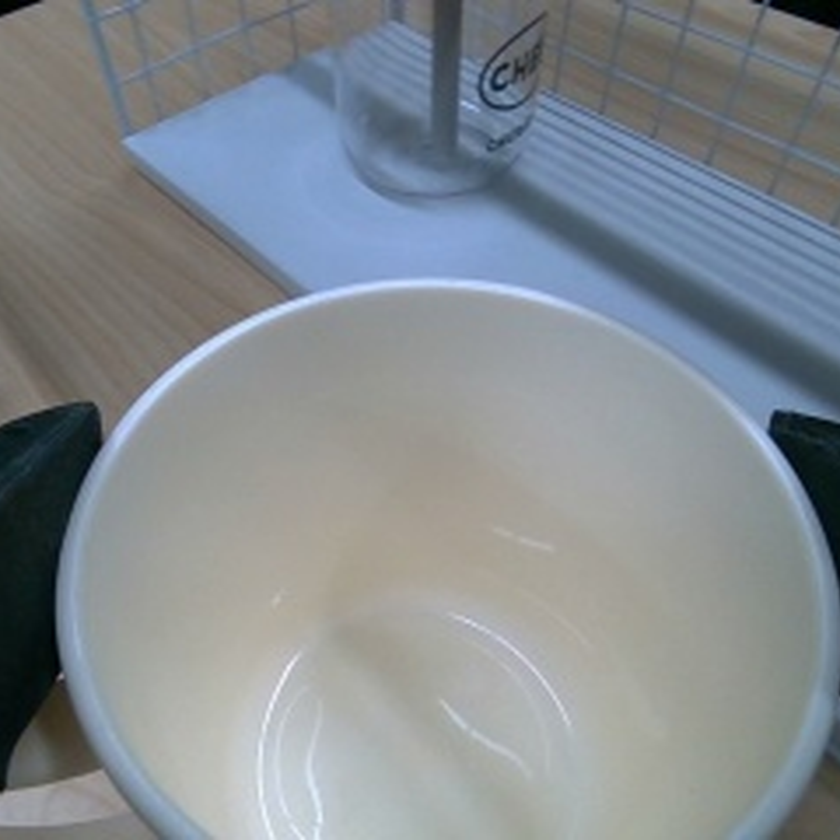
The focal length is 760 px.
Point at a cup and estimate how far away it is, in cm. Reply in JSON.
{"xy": [435, 57], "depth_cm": 23.0}
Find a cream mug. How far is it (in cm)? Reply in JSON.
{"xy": [453, 614], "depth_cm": 13.3}
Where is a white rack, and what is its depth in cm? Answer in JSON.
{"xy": [813, 201], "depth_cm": 28.2}
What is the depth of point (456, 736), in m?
0.117
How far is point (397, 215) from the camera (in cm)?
27.6
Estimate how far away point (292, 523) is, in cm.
11.8
